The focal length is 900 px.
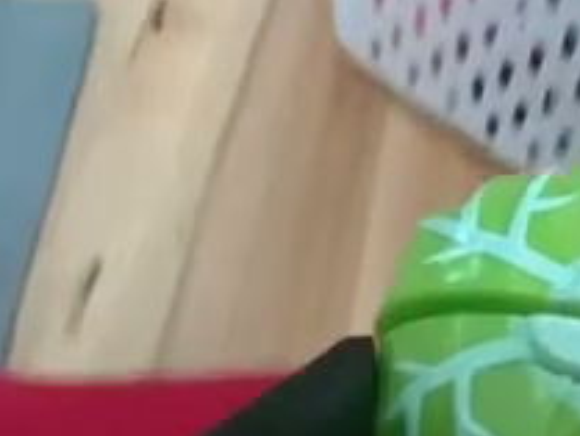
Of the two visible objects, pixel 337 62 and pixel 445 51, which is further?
pixel 337 62

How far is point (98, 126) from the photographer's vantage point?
0.676 feet

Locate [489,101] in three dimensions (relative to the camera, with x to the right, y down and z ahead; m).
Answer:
(0.043, -0.025, 0.190)

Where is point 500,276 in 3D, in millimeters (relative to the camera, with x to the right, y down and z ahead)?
(23, 6, 98)

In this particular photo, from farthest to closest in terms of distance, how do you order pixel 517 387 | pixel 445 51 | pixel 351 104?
pixel 351 104 → pixel 445 51 → pixel 517 387

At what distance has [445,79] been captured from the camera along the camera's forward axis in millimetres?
197

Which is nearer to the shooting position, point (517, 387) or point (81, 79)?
point (517, 387)

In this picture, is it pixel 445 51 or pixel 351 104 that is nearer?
pixel 445 51

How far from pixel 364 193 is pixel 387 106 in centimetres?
2.7

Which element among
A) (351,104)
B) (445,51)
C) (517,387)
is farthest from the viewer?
(351,104)

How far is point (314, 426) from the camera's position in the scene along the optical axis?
0.081m

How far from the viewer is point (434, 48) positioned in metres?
0.192

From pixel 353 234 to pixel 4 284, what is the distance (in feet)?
0.216

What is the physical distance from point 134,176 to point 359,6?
2.40 inches

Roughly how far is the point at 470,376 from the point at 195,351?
0.088m

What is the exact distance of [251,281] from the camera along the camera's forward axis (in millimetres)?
183

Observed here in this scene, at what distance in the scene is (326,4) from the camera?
9.20 inches

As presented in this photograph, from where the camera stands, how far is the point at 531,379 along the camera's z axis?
9.0 centimetres

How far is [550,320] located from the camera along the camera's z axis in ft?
0.302

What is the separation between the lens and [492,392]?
3.60 inches

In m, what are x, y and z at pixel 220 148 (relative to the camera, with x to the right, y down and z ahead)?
(-0.014, -0.015, 0.204)

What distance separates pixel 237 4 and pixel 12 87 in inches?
2.24
